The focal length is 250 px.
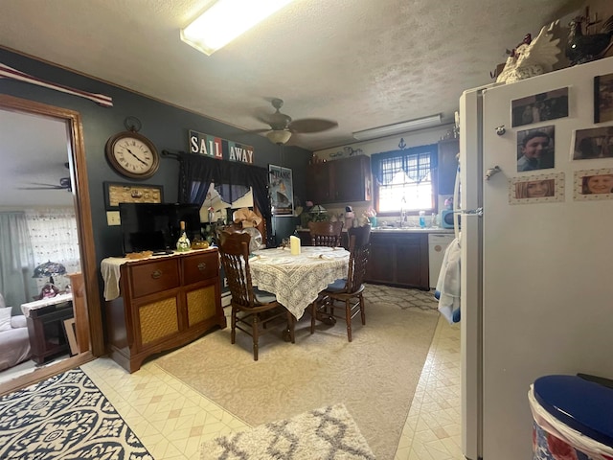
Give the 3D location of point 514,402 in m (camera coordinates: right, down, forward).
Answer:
(0.87, 0.72, 1.04)

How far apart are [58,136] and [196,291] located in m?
2.61

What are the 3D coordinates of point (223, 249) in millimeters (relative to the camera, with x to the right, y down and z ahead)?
(-741, 176, 2242)

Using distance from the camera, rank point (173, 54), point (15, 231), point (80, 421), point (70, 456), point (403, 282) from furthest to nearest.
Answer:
point (15, 231), point (403, 282), point (173, 54), point (80, 421), point (70, 456)

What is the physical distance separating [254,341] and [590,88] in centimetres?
238

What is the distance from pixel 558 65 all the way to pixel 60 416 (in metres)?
3.38

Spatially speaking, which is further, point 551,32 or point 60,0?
point 60,0

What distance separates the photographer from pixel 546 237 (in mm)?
958

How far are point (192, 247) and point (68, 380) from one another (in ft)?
4.47

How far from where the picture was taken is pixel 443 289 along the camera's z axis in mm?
1306

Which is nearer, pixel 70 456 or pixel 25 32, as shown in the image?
pixel 70 456

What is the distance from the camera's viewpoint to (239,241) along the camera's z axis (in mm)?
2051

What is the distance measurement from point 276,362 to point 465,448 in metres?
1.34

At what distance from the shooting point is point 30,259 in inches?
194

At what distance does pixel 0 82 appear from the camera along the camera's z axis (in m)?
1.78

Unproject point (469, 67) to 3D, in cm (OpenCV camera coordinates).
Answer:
(148, -147, 227)

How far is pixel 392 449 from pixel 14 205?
7193 mm

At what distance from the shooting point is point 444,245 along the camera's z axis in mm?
3539

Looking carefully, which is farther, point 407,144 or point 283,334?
point 407,144

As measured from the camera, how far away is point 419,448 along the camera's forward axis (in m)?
1.29

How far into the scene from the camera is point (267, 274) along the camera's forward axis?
2.17 metres

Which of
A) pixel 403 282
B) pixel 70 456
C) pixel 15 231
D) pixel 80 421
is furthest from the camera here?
pixel 15 231

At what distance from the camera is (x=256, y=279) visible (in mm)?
2238
